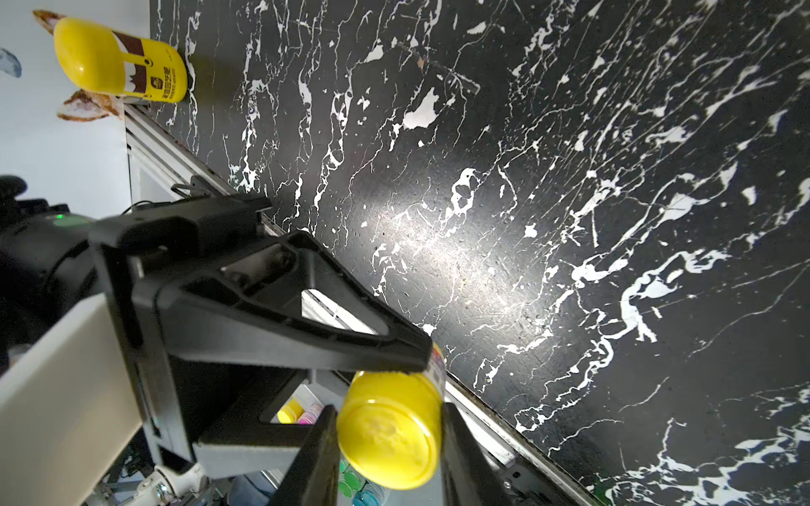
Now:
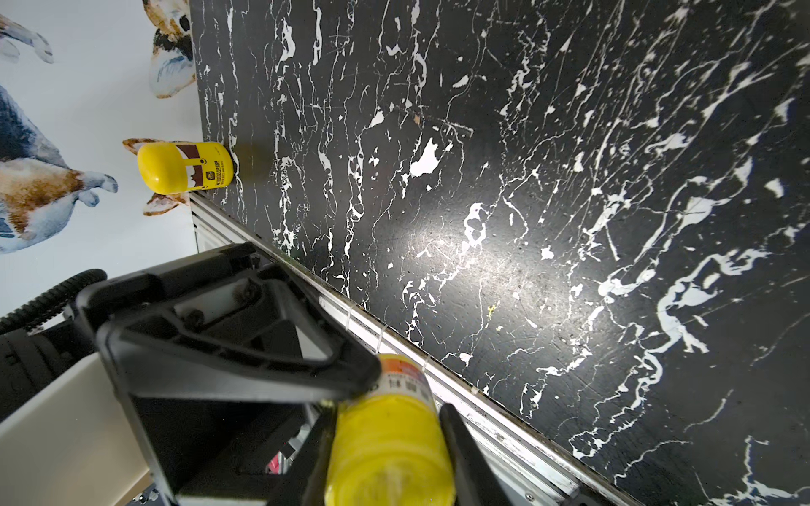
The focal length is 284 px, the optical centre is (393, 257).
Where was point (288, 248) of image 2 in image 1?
[247, 189]
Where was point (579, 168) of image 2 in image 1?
[579, 147]
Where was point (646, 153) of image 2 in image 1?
[646, 142]
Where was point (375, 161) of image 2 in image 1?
[365, 103]
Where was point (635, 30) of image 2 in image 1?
[665, 9]
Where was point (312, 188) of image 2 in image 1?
[285, 123]
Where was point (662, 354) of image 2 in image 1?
[616, 341]
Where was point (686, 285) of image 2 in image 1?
[652, 277]
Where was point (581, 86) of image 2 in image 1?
[600, 59]
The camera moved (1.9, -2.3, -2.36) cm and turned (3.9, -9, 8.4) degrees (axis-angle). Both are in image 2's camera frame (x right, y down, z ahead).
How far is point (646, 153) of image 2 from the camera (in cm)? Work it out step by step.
In image 1: (646, 142)
Lens distortion: small
Corrected for the turn = (646, 142) rotated by (-3.9, 9, -8.4) degrees = (706, 103)
Parallax in x = 706 - 646 = 60 px
Pixels from centre = 706 - 393 = 313 px
Depth = (focal length · move right - pixels from centre · move ahead) / parallax = (284 · 1.9 - 313 · (-2.36)) / 60 = (539.6 - (-738.68)) / 60 = 1278.28 / 60 = 21.3 cm
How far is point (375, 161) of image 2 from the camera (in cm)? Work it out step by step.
In image 1: (365, 103)
Lens distortion: small, but non-square pixels can throw off triangulation
Estimated depth ≈ 33.5 cm
